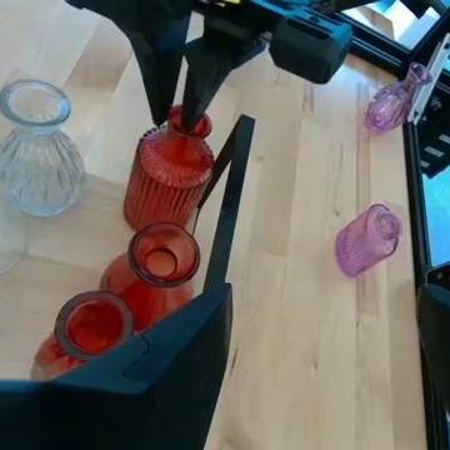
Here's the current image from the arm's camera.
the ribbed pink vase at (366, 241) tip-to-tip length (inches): 4
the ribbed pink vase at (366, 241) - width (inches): 2
